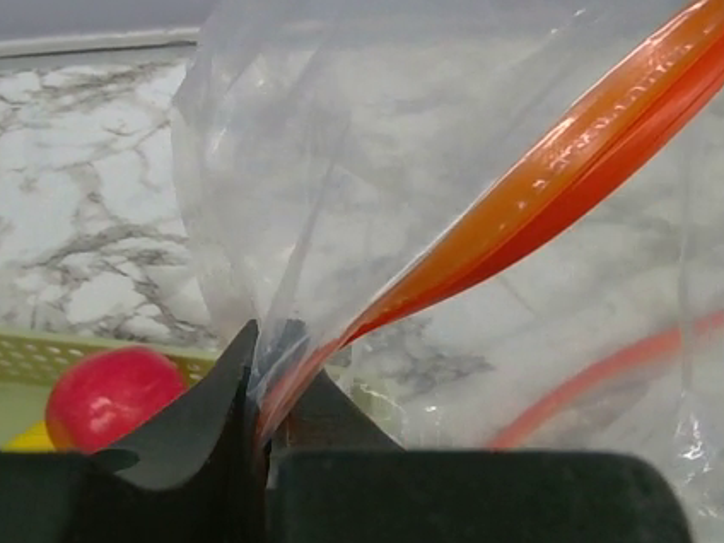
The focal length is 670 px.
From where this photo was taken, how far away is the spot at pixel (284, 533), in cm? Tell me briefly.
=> Roughly 3.2 cm.
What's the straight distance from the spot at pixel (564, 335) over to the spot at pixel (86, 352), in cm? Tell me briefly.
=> 32.9 cm or so.
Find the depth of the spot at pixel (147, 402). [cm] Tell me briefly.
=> Roughly 33.9 cm from the viewpoint.
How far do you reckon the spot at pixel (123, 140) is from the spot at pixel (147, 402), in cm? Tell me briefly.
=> About 30.4 cm, straight-line.
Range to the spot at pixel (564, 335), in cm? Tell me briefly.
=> That's 49.7 cm.
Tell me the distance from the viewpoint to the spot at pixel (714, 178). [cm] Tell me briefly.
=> About 57.4 cm from the camera.
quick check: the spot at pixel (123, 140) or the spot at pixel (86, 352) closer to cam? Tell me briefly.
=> That would be the spot at pixel (86, 352).
